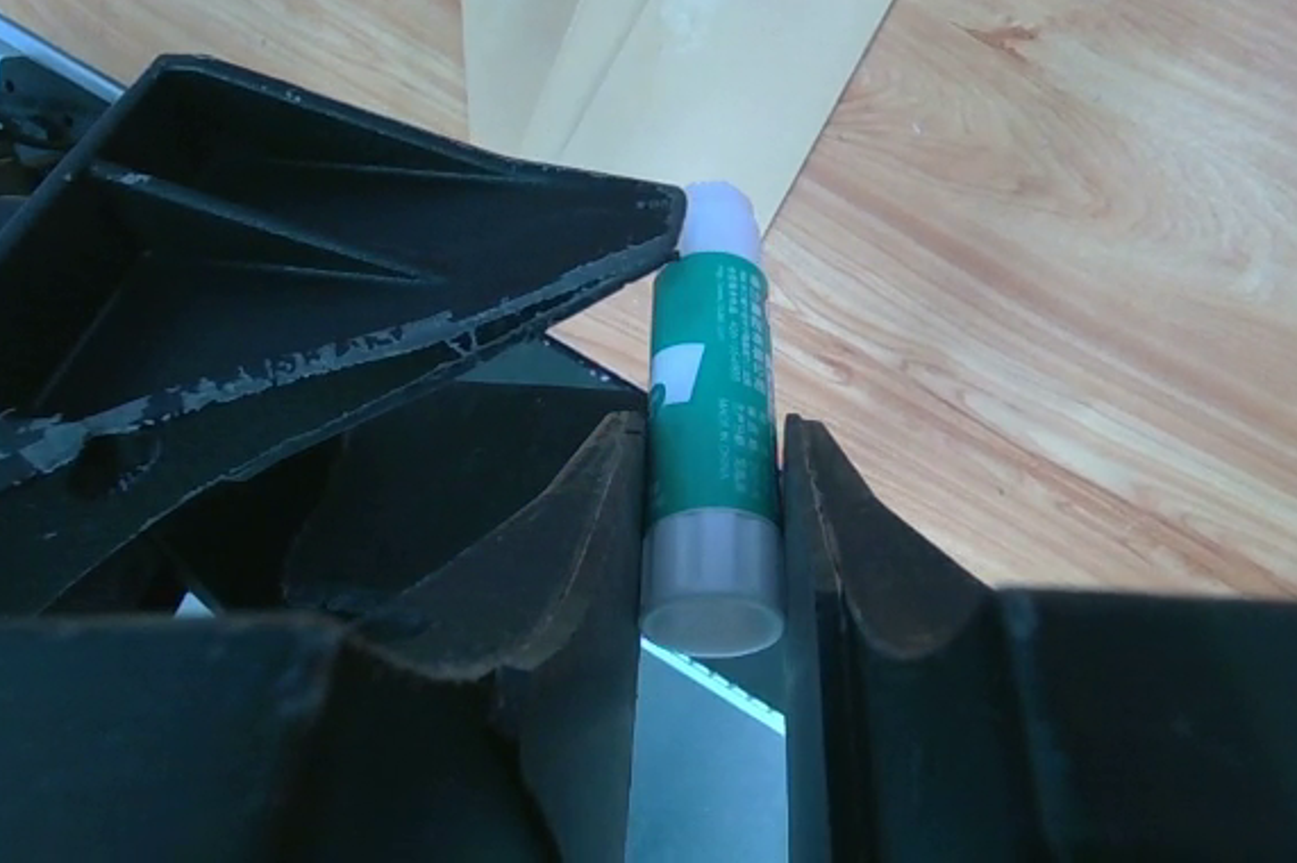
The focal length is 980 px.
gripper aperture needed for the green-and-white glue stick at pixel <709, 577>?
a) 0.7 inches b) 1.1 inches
a
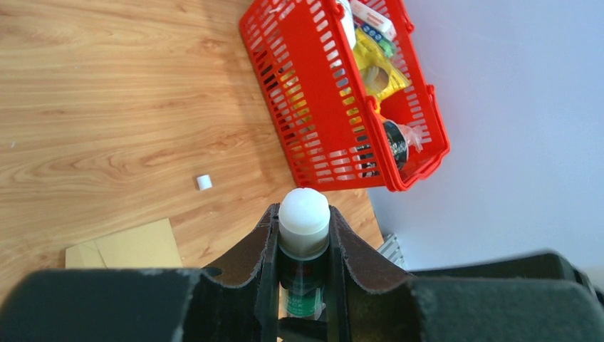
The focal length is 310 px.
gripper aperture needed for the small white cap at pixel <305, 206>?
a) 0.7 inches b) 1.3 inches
a
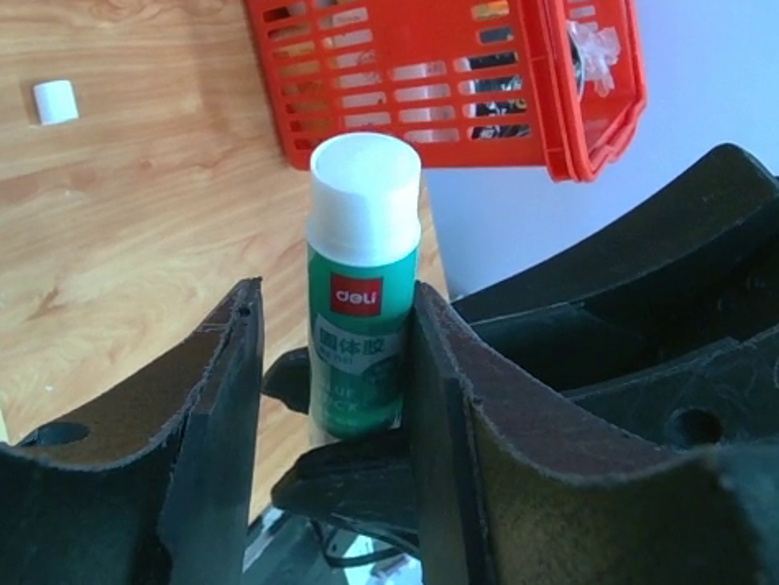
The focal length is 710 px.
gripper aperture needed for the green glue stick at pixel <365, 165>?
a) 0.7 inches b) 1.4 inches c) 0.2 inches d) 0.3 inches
a
